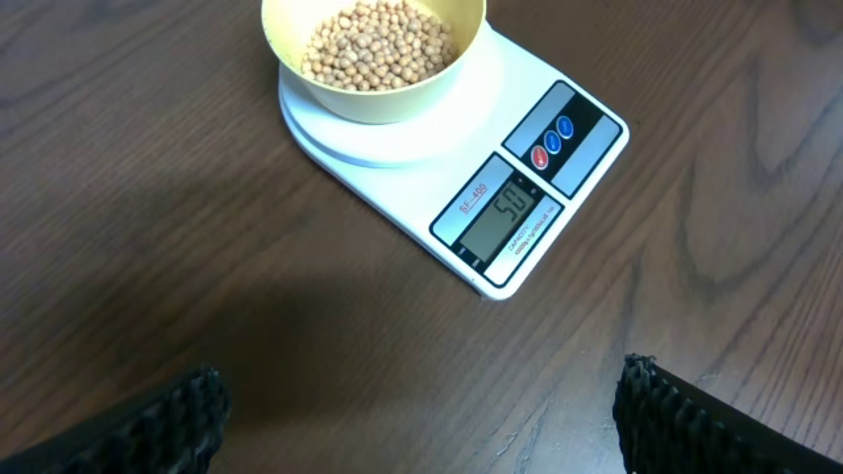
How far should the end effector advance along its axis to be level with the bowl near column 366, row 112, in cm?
Still 16.6 centimetres.
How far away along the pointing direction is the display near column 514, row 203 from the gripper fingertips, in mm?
Around 169 millimetres forward.
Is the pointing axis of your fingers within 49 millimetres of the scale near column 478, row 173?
Yes.
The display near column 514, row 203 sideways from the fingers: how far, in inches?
About 2.1 inches right.
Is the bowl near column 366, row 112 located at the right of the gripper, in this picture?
No.
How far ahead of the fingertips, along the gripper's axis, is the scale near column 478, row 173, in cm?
Around 18.0 centimetres to go.
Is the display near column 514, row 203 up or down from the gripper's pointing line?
Move the gripper down.
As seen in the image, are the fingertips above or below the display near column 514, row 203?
In the image, the fingertips are below the display near column 514, row 203.
